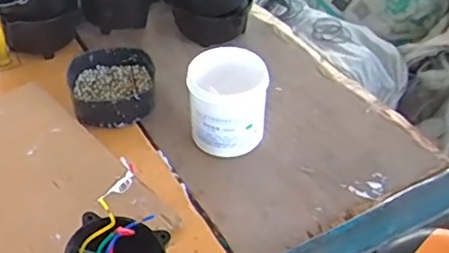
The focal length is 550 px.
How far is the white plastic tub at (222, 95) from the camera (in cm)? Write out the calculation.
Endpoints: (227, 46), (227, 158)
True span ≈ 13.9 cm
Span in pixels = 158 - 46 = 112 px
Distance = focal length · true span / span in pixels = 550 · 13.9 / 112 = 68.3 cm
